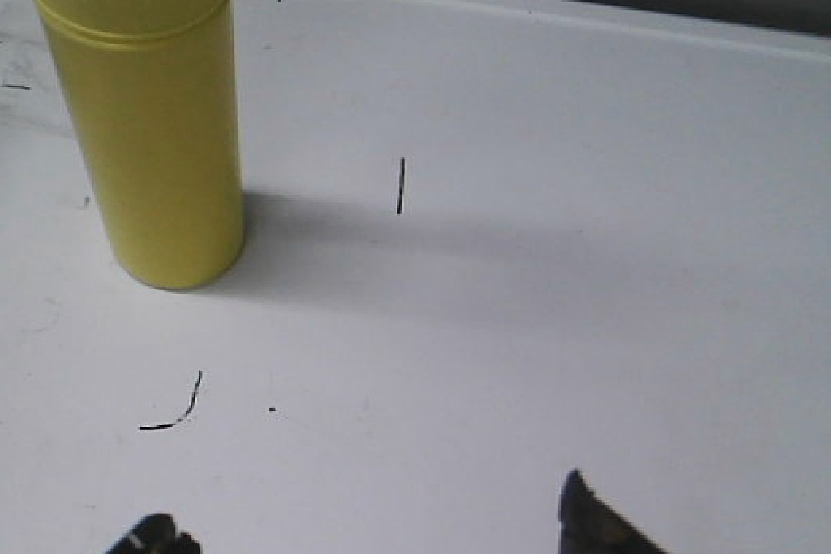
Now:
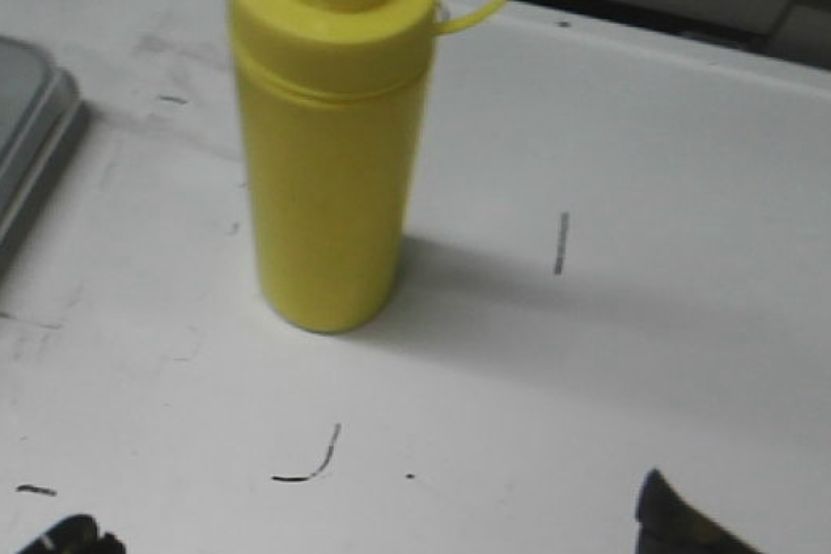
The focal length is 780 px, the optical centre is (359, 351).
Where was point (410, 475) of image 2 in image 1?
[272, 408]
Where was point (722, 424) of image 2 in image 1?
[558, 332]
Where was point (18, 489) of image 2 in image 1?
out of view
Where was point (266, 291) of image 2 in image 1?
[119, 255]
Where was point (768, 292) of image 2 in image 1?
[593, 212]
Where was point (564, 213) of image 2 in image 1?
[402, 158]
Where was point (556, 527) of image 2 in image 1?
[413, 440]
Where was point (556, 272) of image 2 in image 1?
[398, 212]
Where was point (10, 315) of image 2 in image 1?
out of view
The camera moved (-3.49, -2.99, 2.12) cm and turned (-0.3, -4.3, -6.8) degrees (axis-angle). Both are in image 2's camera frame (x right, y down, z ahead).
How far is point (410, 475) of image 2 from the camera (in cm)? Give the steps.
Match in image 1: (272, 408)
Lens distortion: small
Corrected for the turn = (272, 408) rotated by (0.3, 4.3, 6.8) degrees = (325, 396)
Shift in x = 325 - 410 = -85 px
Pixels from centre = 325 - 359 = -34 px
Depth = (focal length * move right - pixels from centre * move ahead) / shift = (780 * (-3.49) - (-34) * 2.12) / (-85) = (-2722.2 - (-72.08)) / (-85) = -2650.12 / (-85) = 31.2 cm
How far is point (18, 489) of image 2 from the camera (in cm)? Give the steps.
Match in image 1: out of view, so can't triangulate
Estimated depth ≈ 30.5 cm
